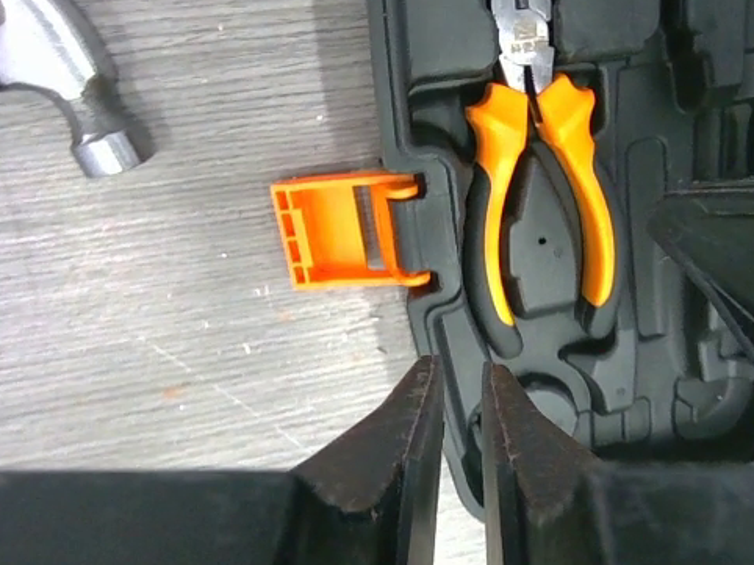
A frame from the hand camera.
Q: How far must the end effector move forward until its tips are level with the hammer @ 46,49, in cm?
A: 7cm.
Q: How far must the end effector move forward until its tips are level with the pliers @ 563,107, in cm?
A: 8cm.
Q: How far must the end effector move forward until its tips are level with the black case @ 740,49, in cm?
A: 10cm.
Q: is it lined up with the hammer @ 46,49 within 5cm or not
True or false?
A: False.
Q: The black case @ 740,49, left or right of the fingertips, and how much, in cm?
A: Right: 9cm.
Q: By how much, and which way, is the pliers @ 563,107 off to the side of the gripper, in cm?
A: Right: 3cm.
